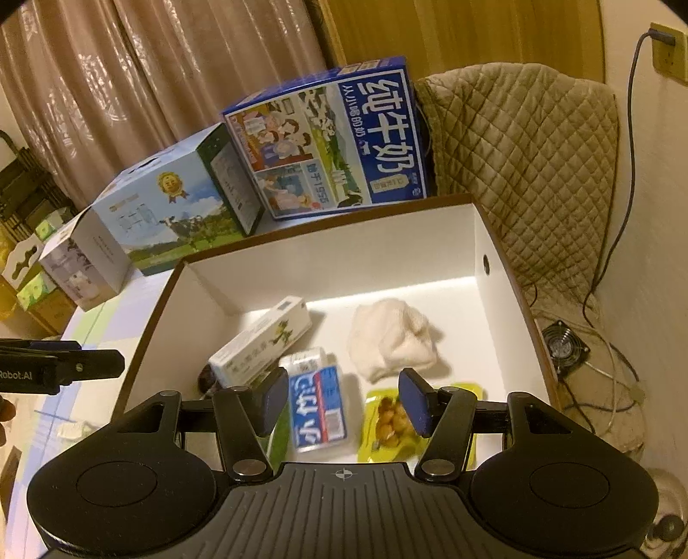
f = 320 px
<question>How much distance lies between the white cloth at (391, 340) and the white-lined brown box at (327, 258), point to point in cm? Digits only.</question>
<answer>12.1</answer>
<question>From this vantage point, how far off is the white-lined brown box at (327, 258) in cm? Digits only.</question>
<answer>35.0</answer>
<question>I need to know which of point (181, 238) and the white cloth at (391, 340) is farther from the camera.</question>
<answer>point (181, 238)</answer>
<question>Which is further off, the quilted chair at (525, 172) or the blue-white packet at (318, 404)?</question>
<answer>quilted chair</answer>
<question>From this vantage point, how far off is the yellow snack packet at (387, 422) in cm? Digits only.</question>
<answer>26.7</answer>
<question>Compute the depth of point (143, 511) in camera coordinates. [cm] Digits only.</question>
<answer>3.9</answer>
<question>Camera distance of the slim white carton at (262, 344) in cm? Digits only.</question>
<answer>31.7</answer>
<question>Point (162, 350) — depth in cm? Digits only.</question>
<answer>30.2</answer>
